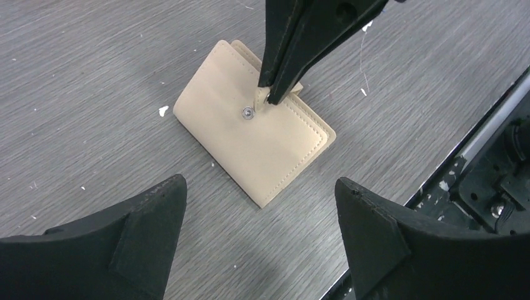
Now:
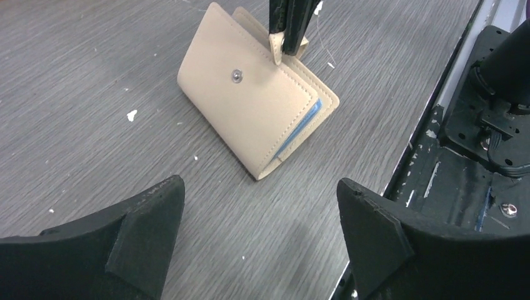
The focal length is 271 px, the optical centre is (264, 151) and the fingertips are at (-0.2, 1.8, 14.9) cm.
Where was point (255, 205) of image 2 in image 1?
[255, 221]
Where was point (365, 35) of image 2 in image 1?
[408, 64]
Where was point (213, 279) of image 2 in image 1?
[205, 279]
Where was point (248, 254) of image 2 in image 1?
[240, 263]
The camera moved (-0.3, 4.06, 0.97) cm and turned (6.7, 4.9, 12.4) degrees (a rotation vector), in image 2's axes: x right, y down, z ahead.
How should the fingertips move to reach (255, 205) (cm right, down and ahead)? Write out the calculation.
In image 1: (255, 221)
Lens distortion: small
With the camera's turn undone = (255, 221) rotated by (-6.7, -4.9, -12.4) degrees = (251, 259)
Parallax in y = 259 - 205 = 54 px
Pixels from centre = 259 - 151 = 108 px
Depth = (focal length × move down - pixels from centre × move ahead) / parallax = (271 × 4.06 - 108 × 0.97) / 54 = (1100.26 - 104.76) / 54 = 995.5 / 54 = 18.4 cm
Right of the camera = (x - centre x) × depth / focal length = (255 - 264) × 18.4 / 271 = -0.6 cm
Down from the camera = (y - centre y) × depth / focal length = (205 - 151) × 18.4 / 271 = 3.7 cm
Offset = (right, down, depth) - fingertips = (-0.6, 3.7, 18.4) - (-0.2, 1.8, 14.9) = (-0.4, 1.9, 3.5) cm
Between the fingers? no
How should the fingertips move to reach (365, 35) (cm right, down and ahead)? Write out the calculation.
In image 1: (408, 64)
Lens distortion: small
With the camera's turn undone = (408, 64) rotated by (-6.7, -4.9, -12.4) degrees = (358, 76)
Parallax in y = 76 - 35 = 41 px
Pixels from centre = 76 - 151 = -75 px
Depth = (focal length × move down - pixels from centre × move ahead) / parallax = (271 × 4.06 - (-75) × 0.97) / 41 = (1100.26 - (-72.75)) / 41 = 1173.01 / 41 = 28.6 cm
Right of the camera = (x - centre x) × depth / focal length = (365 - 264) × 28.6 / 271 = 10.7 cm
Down from the camera = (y - centre y) × depth / focal length = (35 - 151) × 28.6 / 271 = -12.2 cm
Offset = (right, down, depth) - fingertips = (10.7, -12.2, 28.6) - (-0.2, 1.8, 14.9) = (10.9, -14.0, 13.7) cm
Between the fingers? no
